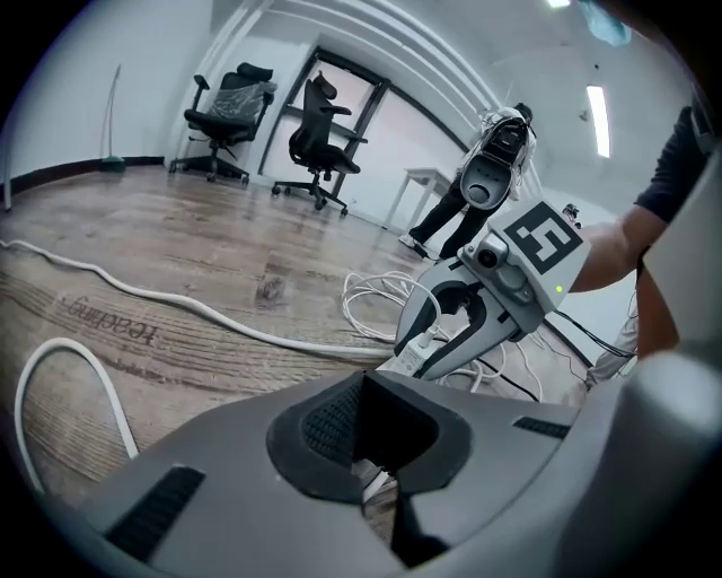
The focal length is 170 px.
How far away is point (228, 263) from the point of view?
0.835 feet

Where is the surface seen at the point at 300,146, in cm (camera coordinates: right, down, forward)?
(-50.4, -114.3, 109.2)

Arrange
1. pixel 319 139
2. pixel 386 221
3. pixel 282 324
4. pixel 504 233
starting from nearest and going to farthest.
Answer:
pixel 504 233 < pixel 282 324 < pixel 319 139 < pixel 386 221

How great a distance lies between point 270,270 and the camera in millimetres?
295

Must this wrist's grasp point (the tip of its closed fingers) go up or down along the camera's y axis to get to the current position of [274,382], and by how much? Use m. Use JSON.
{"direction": "down", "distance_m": 0.036}

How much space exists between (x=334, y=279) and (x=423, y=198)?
1.65 meters

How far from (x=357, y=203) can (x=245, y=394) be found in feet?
8.01

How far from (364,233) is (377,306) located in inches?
35.24

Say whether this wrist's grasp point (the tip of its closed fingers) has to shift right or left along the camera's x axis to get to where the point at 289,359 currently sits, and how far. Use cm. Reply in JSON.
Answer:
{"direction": "left", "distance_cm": 8.7}

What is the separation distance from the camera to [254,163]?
1.42 m

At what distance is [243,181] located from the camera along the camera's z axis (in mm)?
1194

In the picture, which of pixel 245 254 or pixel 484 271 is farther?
pixel 245 254

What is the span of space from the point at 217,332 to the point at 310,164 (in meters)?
1.60

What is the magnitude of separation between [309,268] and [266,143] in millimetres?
2167

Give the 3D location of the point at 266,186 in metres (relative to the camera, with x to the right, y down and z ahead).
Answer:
(-1.035, -1.088, 1.530)

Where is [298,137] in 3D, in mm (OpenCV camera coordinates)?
(-531, -1236, 1074)

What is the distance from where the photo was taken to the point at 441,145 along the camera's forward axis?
2.06m

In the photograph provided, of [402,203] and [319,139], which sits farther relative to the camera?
[402,203]

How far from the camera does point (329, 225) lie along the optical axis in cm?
88.1

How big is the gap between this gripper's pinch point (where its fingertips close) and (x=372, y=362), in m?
0.11

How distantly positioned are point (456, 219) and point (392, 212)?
172.8cm

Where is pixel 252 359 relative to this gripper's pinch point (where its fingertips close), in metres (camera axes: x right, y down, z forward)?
(-0.120, 0.018, 0.036)

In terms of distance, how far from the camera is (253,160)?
4.520 ft

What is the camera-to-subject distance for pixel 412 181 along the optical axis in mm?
2289

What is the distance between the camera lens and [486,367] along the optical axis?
30.8 cm

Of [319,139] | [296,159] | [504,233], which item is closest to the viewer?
[504,233]

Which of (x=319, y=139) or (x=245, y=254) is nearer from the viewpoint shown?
(x=245, y=254)
